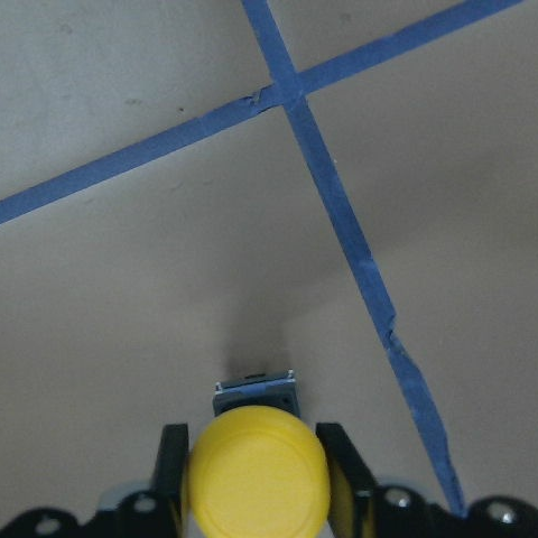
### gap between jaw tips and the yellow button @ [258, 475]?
~0.6 in

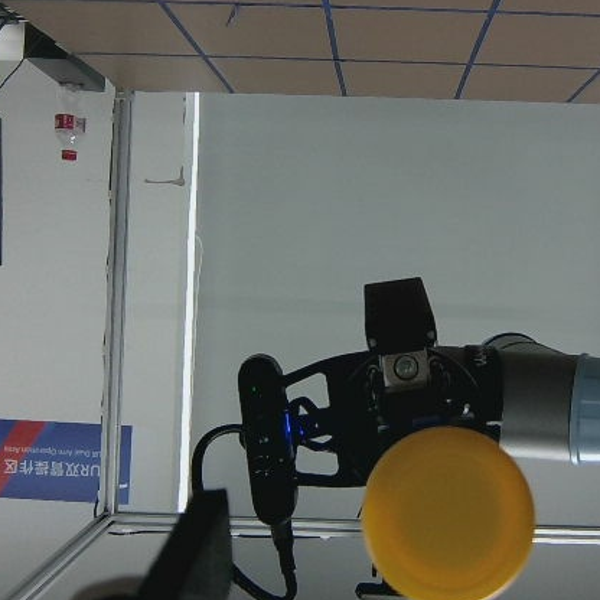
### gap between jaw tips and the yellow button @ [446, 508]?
~0.5 in

